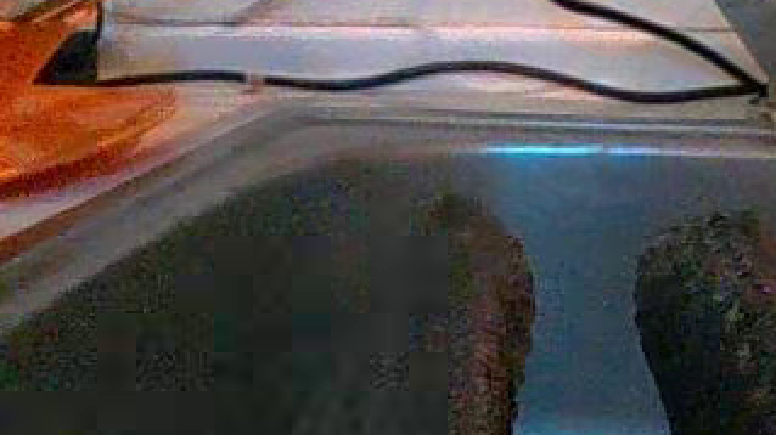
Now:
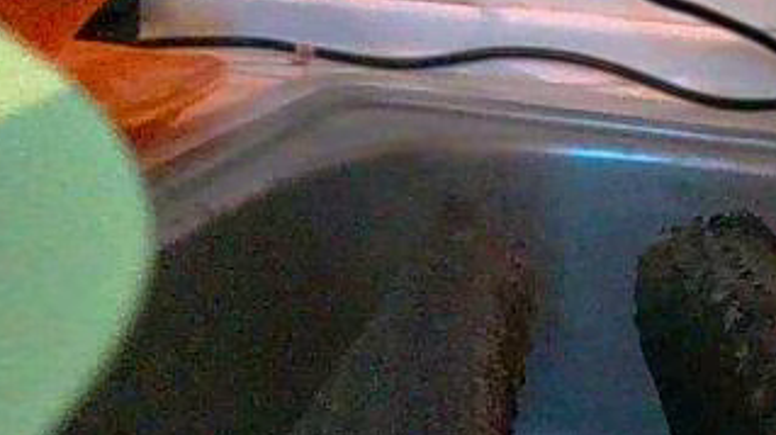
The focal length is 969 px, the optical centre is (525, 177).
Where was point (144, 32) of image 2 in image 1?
[103, 74]
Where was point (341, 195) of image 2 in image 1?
[296, 202]
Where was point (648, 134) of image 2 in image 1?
[573, 129]
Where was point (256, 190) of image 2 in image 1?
[217, 199]
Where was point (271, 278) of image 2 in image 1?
[235, 278]
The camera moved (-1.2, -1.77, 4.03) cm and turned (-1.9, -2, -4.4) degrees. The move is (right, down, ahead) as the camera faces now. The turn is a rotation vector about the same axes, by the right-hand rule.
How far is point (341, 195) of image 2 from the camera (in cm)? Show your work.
In image 1: (296, 202)
Lens distortion: small
With the camera's turn undone = (296, 202) rotated by (1.9, 2, 4.4) degrees = (331, 154)
Disparity in y = 154 - 195 = -41 px
Pixels from centre = 154 - 177 = -23 px
Depth = (focal length * move down - pixels from centre * move ahead) / disparity = (969 * (-1.77) - (-23) * 4.03) / (-41) = (-1715.13 - (-92.69)) / (-41) = -1622.44 / (-41) = 39.6 cm
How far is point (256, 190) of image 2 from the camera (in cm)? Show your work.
In image 1: (217, 199)
Lens distortion: small
With the camera's turn undone = (217, 199) rotated by (1.9, 2, 4.4) degrees = (254, 145)
Disparity in y = 145 - 190 = -45 px
Pixels from centre = 145 - 177 = -32 px
Depth = (focal length * move down - pixels from centre * move ahead) / disparity = (969 * (-1.77) - (-32) * 4.03) / (-45) = (-1715.13 - (-128.96)) / (-45) = -1586.17 / (-45) = 35.2 cm
